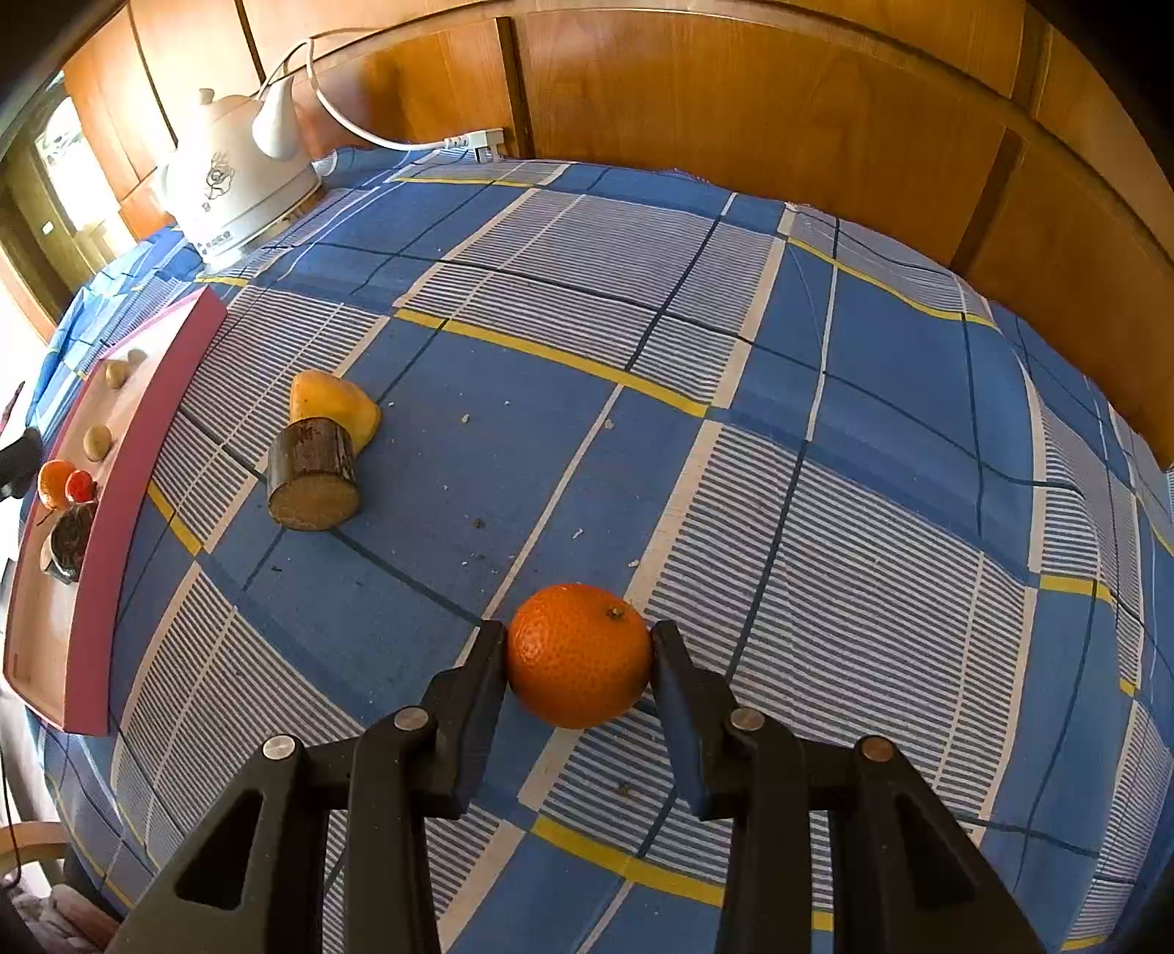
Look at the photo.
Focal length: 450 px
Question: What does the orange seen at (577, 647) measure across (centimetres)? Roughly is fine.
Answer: Something like 4 cm.

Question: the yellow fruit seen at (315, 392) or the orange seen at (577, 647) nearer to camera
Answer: The orange, by the look of it.

